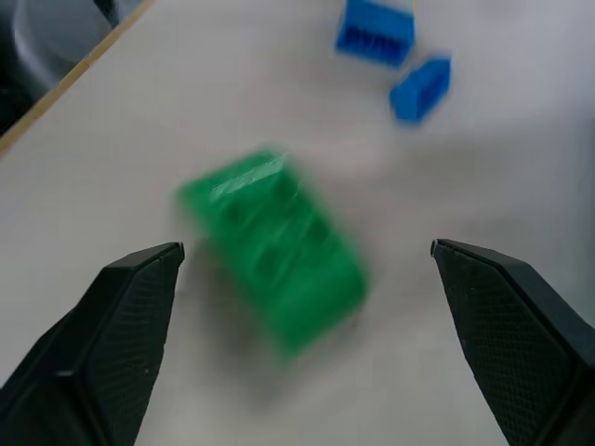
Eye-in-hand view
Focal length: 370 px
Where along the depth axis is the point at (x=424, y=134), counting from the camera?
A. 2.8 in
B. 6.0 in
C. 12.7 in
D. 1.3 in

B

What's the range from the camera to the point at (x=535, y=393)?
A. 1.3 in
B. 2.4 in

B

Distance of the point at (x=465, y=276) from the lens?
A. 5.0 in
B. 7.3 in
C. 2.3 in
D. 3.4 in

D

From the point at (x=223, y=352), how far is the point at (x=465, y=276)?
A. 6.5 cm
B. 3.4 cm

A

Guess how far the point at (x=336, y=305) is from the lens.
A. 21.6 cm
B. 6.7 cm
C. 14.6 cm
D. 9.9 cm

D

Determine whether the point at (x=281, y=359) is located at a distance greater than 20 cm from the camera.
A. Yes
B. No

B

